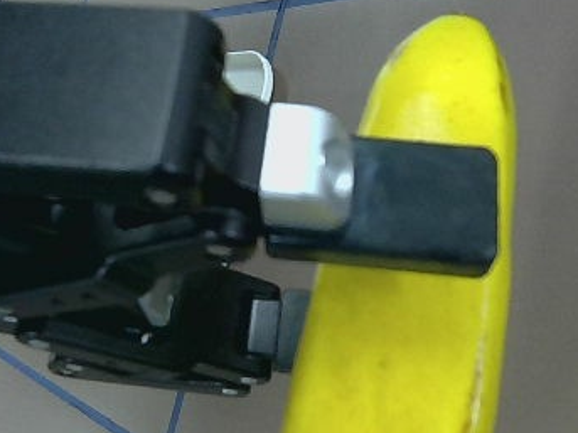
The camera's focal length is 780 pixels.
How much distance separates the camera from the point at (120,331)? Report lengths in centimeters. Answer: 19.1
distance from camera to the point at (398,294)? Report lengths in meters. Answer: 0.150
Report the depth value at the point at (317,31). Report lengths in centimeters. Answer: 62.2
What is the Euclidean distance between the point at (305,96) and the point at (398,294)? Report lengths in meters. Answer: 0.477
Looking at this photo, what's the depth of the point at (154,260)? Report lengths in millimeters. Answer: 148
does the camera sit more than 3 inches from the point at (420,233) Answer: Yes.
